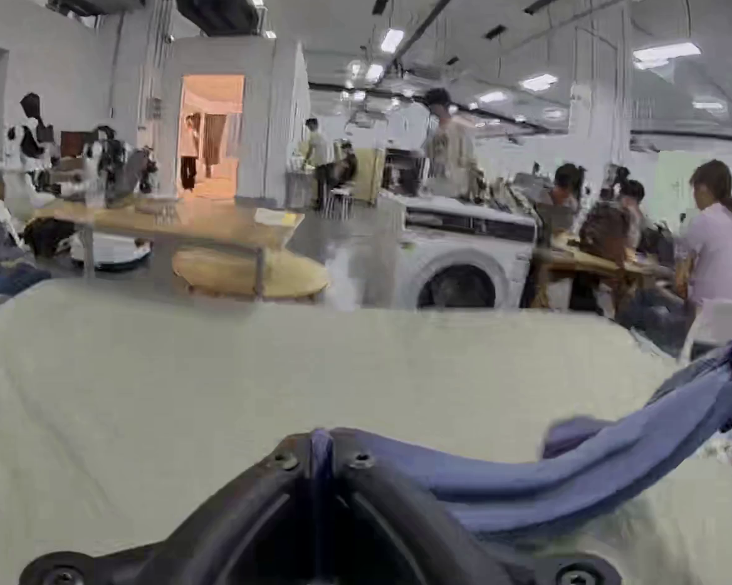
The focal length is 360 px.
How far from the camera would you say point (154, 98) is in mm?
4508

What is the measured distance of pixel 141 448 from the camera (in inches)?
14.98

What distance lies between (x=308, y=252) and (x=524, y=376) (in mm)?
3171

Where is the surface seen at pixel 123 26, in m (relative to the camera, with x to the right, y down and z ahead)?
(-3.611, -4.174, 3.594)

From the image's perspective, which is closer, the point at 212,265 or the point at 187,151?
the point at 212,265

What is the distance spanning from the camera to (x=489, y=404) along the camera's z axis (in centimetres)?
63.7

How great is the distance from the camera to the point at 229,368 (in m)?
0.612

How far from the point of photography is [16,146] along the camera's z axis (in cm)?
183.5

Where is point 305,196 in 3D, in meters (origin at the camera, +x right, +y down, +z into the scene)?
(-1.027, -1.671, 5.974)

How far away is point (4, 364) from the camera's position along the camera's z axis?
408 mm

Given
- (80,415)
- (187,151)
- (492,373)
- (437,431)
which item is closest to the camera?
(80,415)

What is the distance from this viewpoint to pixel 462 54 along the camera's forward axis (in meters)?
7.224

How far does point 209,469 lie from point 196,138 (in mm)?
6154

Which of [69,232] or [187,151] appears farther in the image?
[187,151]

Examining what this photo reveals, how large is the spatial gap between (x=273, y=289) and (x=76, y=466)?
45.51 inches

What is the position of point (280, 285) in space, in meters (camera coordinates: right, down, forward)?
(-0.368, -0.030, 1.509)

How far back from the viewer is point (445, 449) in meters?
0.508

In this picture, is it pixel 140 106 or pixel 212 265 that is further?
pixel 140 106

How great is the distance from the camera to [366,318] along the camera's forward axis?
3.104 ft

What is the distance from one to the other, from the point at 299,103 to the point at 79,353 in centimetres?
655.4

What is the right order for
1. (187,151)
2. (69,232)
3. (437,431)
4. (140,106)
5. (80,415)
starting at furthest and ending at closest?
(187,151), (140,106), (69,232), (437,431), (80,415)

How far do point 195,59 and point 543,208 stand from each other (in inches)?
228.22

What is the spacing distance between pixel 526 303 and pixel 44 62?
18.356 ft
